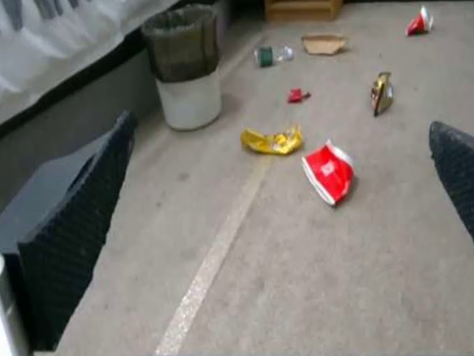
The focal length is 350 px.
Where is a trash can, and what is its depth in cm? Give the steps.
Position in the image: (179, 36)
Edge pixels: (154, 76), (218, 60)
Apparent size = sqrt((218 - 154)^2 + (76 - 60)^2) = 66 px
Physical size: about 19.8 cm
Distance from the camera = focal length * physical size / apparent size = 350 * 19.8 / 66 = 105.0 cm
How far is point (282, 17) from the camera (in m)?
1.96
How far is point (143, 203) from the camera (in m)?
0.89
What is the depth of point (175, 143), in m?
1.09
